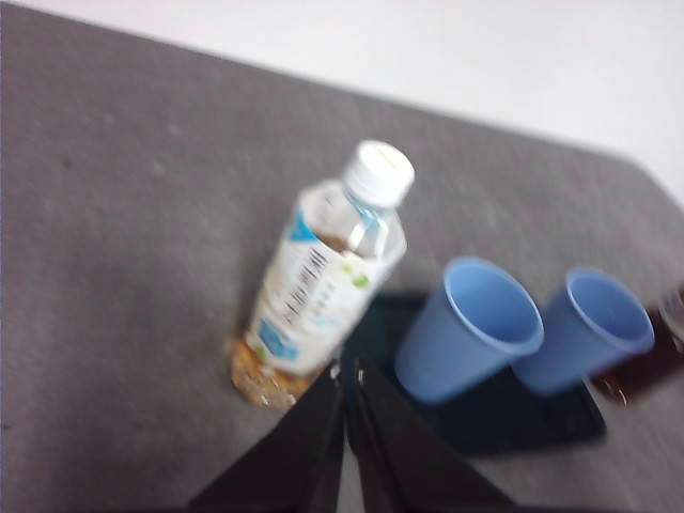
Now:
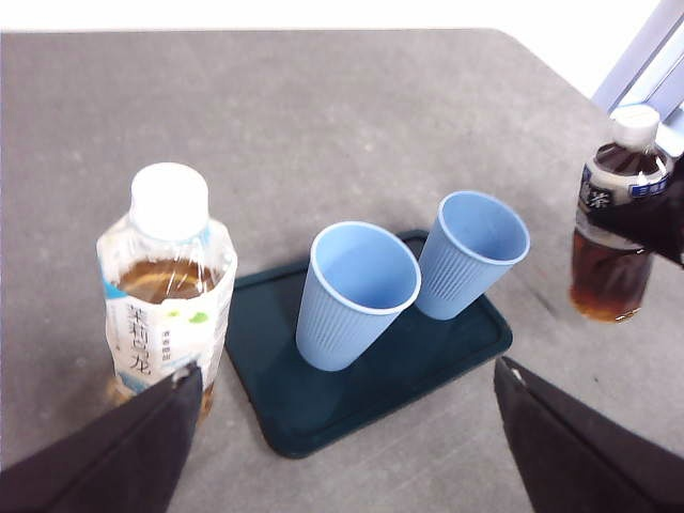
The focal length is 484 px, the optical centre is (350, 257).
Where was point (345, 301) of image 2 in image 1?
[470, 325]
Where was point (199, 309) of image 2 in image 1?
[367, 273]
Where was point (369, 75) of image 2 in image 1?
[502, 163]
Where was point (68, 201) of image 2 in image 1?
[233, 189]
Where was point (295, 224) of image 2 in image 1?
[413, 265]
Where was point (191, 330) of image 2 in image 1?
[349, 294]
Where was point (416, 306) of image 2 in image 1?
[516, 371]
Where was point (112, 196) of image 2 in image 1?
[267, 195]
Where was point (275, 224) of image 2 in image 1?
hidden
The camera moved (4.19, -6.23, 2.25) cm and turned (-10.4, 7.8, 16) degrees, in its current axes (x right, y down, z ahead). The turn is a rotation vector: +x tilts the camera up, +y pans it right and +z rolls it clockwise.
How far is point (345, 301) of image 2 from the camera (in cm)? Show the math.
Same point in image 1: (470, 325)
Lens distortion: small
With the camera's turn undone = (470, 325) rotated by (10.4, -7.8, -16) degrees = (404, 211)
Disparity in y = 211 - 301 = -90 px
Pixels from centre = 211 - 257 = -46 px
Depth = (focal length * move down - pixels from centre * move ahead) / disparity = (484 * (-6.23) - (-46) * 2.25) / (-90) = (-3015.32 - (-103.5)) / (-90) = -2911.82 / (-90) = 32.4 cm
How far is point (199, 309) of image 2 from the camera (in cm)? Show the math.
Same point in image 1: (367, 273)
Lens distortion: small
With the camera's turn undone = (367, 273) rotated by (10.4, -7.8, -16) degrees = (293, 189)
Disparity in y = 189 - 309 = -120 px
Pixels from centre = 189 - 257 = -68 px
Depth = (focal length * move down - pixels from centre * move ahead) / disparity = (484 * (-6.23) - (-68) * 2.25) / (-120) = (-3015.32 - (-153)) / (-120) = -2862.32 / (-120) = 23.9 cm
